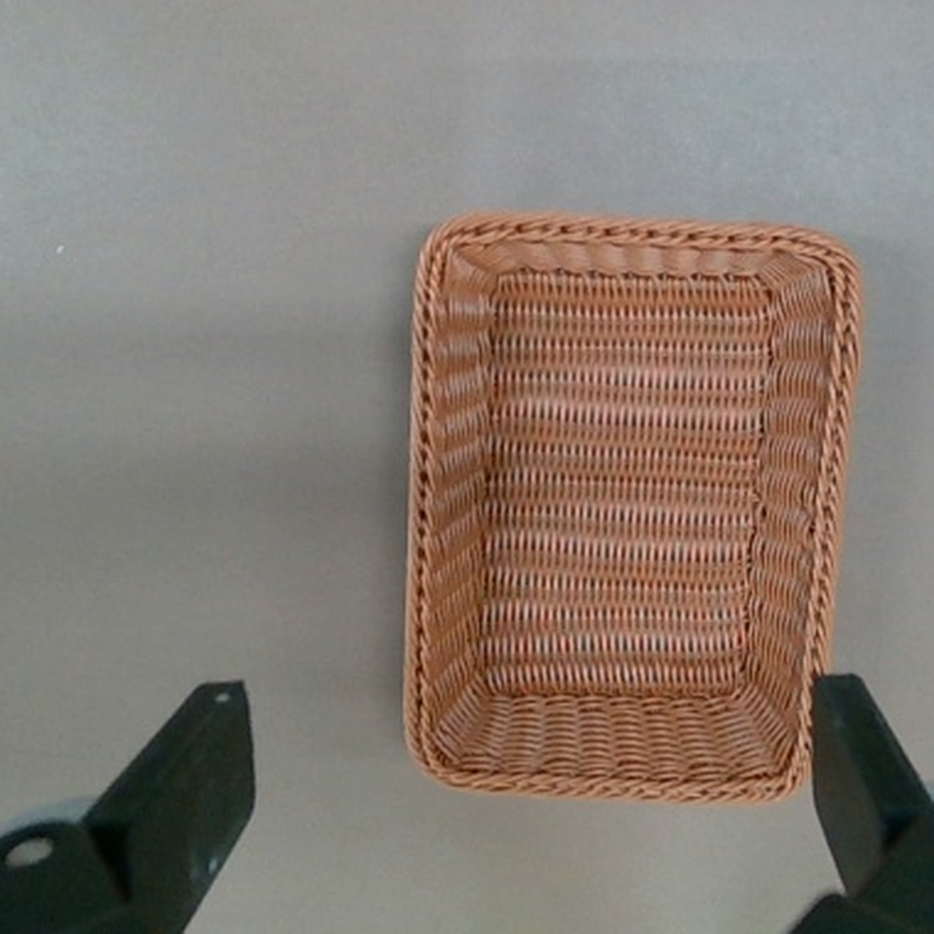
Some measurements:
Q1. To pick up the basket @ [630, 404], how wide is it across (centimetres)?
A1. About 24.1 centimetres

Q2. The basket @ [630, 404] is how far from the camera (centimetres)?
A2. About 58.2 centimetres

